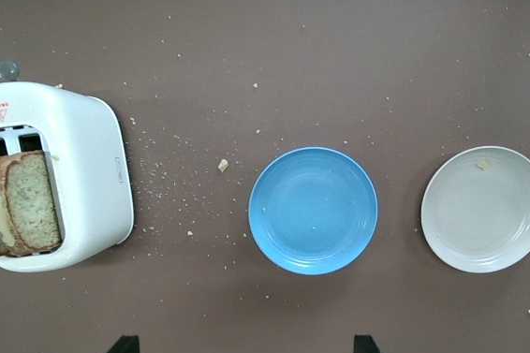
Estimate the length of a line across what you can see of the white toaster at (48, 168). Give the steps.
Real span ≈ 21.4 cm
Opposite edges: (33, 82), (66, 266)
Span in pixels = √((66 − 33)² + (266 − 82)²) = 187 px
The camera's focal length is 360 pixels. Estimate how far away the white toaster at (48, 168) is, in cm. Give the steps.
Depth = focal length × real span / span in pixels = 360 × 21.4 / 187 = 41.2 cm
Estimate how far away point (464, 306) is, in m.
0.594
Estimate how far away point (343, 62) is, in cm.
54.7
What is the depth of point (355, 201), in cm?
56.3
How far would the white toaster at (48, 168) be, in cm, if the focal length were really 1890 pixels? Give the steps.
Depth = focal length × real span / span in pixels = 1890 × 21.4 / 187 = 216.3 cm
